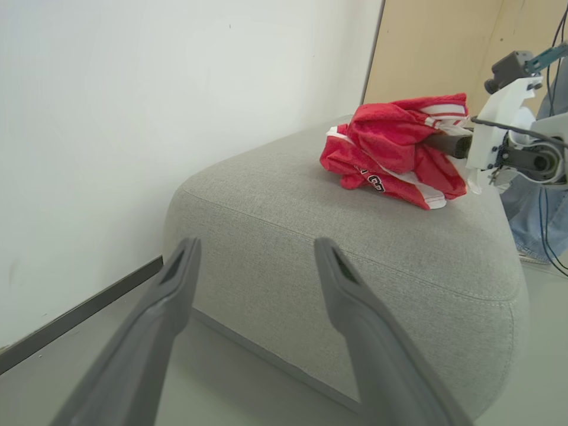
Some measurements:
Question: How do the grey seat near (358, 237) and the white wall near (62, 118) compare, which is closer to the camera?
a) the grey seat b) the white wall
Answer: a) the grey seat

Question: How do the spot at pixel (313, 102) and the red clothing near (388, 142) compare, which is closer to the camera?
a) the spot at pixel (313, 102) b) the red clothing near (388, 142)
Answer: b) the red clothing near (388, 142)

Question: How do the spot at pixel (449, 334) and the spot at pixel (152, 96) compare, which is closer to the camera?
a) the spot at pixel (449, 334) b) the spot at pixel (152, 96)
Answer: a) the spot at pixel (449, 334)

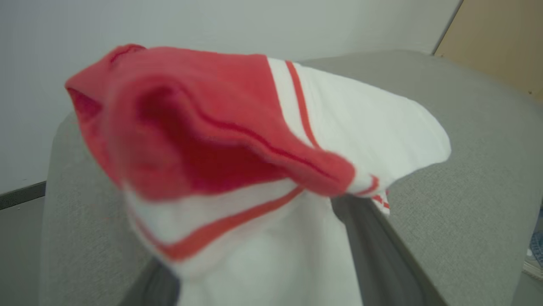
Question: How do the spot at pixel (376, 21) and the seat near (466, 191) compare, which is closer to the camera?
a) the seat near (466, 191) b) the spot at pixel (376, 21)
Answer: a) the seat near (466, 191)

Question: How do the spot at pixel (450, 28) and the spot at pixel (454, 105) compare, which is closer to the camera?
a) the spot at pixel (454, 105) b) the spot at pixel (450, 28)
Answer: a) the spot at pixel (454, 105)

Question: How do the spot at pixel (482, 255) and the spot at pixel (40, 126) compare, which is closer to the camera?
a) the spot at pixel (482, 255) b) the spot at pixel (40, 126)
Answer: a) the spot at pixel (482, 255)

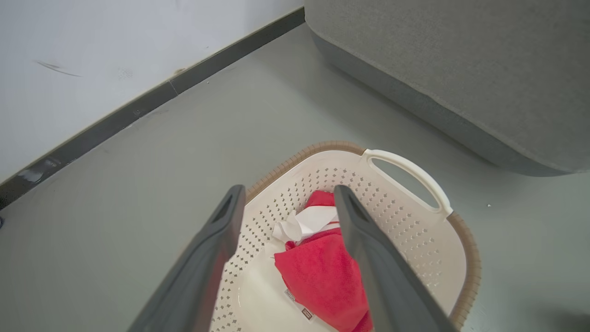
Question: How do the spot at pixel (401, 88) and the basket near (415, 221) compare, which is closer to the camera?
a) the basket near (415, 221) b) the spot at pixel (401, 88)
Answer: a) the basket near (415, 221)

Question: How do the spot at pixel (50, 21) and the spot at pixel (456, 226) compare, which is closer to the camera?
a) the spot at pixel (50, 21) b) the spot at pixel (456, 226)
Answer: b) the spot at pixel (456, 226)

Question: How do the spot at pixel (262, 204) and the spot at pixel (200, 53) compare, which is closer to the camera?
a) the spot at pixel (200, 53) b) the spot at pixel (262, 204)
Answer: b) the spot at pixel (262, 204)

